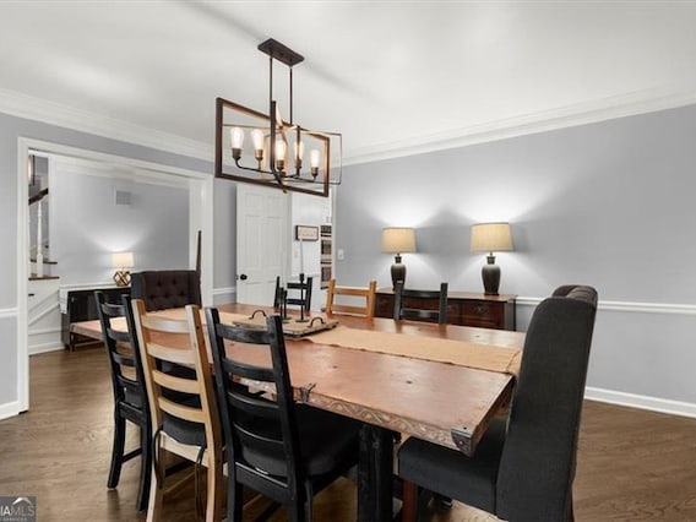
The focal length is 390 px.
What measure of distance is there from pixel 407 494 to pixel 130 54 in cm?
281

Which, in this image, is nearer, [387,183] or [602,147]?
[602,147]

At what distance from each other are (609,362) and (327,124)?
324cm

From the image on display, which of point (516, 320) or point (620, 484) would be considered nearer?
point (620, 484)

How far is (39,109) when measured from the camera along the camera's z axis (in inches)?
124

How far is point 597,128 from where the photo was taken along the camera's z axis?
10.5 feet

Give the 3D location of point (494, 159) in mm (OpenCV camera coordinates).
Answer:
(1401, -967, 3688)

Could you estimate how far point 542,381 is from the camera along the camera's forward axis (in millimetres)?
1111

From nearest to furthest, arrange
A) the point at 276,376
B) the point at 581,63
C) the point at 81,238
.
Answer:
the point at 276,376, the point at 581,63, the point at 81,238

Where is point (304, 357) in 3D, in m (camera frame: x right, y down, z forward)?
(-0.18, 0.40, 1.62)

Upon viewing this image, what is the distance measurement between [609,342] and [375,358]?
2630 mm

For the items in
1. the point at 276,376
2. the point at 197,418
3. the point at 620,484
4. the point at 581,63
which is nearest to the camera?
the point at 276,376

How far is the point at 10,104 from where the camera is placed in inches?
118

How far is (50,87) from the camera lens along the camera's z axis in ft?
9.52

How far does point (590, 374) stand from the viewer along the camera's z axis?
3.29m

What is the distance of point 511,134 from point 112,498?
12.9 ft

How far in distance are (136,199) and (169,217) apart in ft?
1.77

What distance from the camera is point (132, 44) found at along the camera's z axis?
89.7 inches

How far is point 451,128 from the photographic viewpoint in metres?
3.78

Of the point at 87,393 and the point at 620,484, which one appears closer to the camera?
the point at 620,484

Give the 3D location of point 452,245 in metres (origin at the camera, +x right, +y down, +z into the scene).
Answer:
(1.07, -0.16, 3.94)

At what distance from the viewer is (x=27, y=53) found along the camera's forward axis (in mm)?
2404

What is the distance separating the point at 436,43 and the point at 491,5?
396mm
